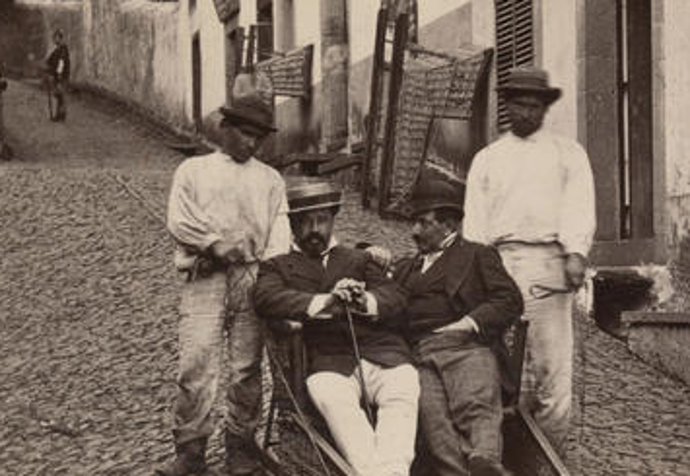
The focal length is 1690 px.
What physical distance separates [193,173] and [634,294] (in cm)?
400

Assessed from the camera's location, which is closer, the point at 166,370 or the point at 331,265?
the point at 331,265

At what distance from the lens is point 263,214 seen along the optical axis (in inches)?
288

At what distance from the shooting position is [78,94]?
34.9 metres

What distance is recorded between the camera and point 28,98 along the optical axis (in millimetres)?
32812

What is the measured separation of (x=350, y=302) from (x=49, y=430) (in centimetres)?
228

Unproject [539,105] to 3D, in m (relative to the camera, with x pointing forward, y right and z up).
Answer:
(7.03, 0.81, 0.55)

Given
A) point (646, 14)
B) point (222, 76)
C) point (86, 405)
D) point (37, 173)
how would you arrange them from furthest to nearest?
1. point (222, 76)
2. point (37, 173)
3. point (646, 14)
4. point (86, 405)

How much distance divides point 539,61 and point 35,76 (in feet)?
89.2

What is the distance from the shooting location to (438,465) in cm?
636

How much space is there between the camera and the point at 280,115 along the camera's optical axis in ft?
68.0

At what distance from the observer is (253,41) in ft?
73.1

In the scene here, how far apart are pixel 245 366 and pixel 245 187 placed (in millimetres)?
772

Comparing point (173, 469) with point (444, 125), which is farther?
point (444, 125)

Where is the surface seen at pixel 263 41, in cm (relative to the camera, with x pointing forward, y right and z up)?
(2233, -107, 259)

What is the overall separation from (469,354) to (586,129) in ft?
16.2

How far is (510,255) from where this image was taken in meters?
7.17

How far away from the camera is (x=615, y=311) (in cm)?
1065

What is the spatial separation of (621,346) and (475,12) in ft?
14.1

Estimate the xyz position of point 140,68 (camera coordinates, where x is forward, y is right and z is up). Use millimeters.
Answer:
(31745, -3812, 3163)

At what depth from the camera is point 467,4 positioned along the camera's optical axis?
45.1 ft

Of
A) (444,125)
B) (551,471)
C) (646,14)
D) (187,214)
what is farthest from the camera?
(444,125)
